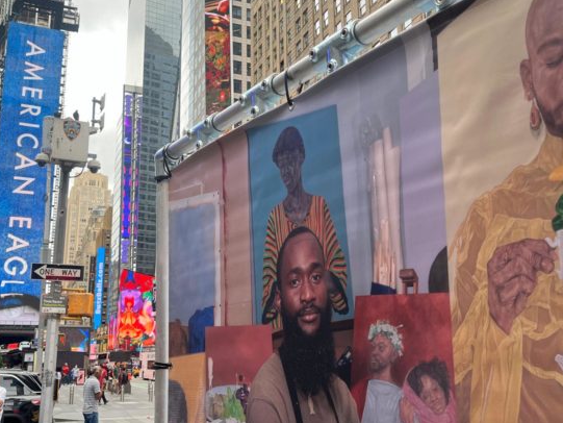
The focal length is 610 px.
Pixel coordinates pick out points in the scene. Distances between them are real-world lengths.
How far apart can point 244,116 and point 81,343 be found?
2938 inches

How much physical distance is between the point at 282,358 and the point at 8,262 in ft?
211

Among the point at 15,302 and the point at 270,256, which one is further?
the point at 15,302

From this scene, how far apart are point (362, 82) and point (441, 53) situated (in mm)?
633

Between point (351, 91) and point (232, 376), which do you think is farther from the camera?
point (232, 376)

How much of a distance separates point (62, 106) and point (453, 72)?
7265 cm

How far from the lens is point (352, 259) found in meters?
3.71

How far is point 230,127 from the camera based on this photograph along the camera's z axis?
5.81m

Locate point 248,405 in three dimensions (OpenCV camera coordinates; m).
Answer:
(-0.25, 1.45, 4.58)

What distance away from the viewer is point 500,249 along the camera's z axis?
284cm

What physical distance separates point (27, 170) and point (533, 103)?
223 ft

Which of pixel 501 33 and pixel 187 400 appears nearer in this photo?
pixel 501 33

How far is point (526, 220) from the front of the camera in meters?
2.74

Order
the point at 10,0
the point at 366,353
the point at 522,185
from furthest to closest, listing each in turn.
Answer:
the point at 10,0
the point at 366,353
the point at 522,185

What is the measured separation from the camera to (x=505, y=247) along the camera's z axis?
282 centimetres

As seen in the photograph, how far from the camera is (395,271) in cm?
336

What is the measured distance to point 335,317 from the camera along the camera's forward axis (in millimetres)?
3811

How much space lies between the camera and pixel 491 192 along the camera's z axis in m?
2.90

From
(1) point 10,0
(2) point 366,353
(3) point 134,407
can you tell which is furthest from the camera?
(1) point 10,0

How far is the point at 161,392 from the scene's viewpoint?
5.81 m

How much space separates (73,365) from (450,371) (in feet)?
198

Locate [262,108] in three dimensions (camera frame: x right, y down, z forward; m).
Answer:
(-0.15, -0.82, 4.93)

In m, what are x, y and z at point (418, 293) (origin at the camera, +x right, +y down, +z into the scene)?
(0.71, 0.42, 3.20)
